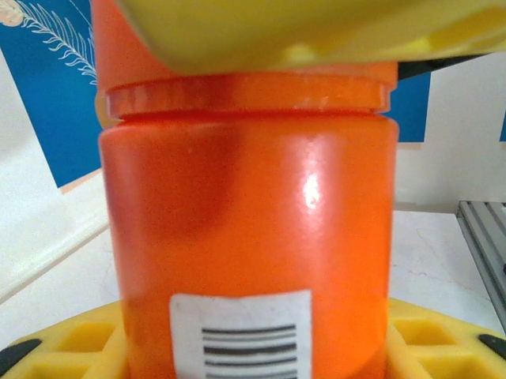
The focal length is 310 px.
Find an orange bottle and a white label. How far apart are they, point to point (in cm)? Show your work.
Orange bottle: at (250, 181), depth ~ 4.7 cm
White label: at (254, 337), depth ~ 5.0 cm
Offset across the image ~ 2.5 cm
Depth offset = 5.0 - 4.7 = 0.3 cm
Total distance = sqrt(offset across the image**2 + depth offset**2) = sqrt(2.5**2 + 0.3**2) = 2.5 cm
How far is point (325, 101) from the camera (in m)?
0.048
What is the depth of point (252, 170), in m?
0.046
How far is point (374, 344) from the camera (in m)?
0.058
